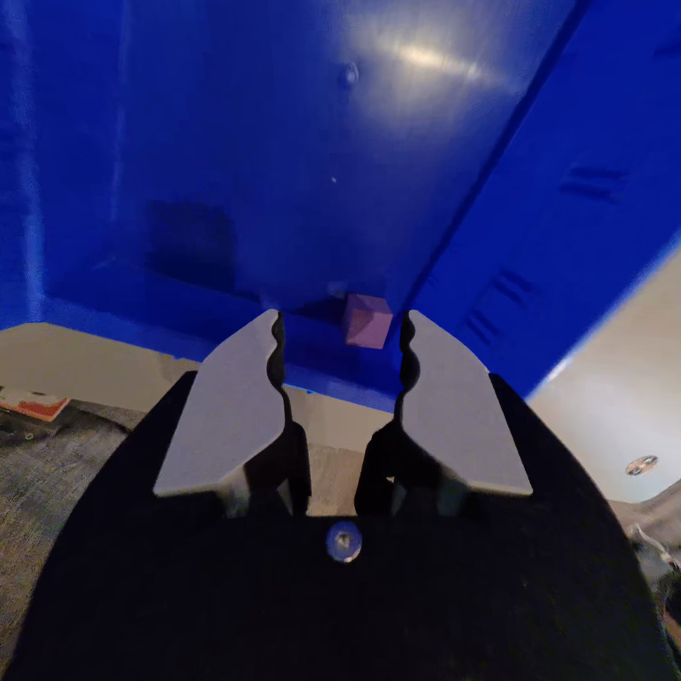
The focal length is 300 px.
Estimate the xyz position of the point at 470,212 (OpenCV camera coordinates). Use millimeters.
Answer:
(76, -75, 172)

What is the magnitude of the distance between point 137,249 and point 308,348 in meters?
0.11

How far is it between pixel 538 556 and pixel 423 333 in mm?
70

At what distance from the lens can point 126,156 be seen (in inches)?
5.84

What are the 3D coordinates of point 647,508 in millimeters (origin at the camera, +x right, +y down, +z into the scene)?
(1924, 1045, 1891)

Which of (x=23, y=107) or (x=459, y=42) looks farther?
(x=459, y=42)

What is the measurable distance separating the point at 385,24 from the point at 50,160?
5.88 inches

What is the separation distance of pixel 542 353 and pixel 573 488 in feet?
0.23

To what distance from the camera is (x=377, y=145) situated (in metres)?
0.15

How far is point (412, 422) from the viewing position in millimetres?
76

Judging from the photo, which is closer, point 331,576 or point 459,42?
point 331,576

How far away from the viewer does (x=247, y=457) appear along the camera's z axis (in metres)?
0.07

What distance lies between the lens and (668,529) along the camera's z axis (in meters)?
2.04

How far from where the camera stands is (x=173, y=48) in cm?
12.9

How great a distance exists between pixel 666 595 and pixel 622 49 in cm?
343.8

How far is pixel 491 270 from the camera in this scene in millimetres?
151

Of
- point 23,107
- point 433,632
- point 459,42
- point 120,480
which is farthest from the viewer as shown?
point 459,42

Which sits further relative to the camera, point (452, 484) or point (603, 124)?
point (603, 124)

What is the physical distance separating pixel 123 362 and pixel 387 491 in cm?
19.7

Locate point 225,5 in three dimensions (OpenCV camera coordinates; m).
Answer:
(-0.048, -0.140, 0.123)

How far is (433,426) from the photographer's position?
75 mm

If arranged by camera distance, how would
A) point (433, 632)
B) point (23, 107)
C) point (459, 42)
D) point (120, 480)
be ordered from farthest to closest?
point (459, 42) → point (23, 107) → point (120, 480) → point (433, 632)

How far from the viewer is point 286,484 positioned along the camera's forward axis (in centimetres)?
18.1
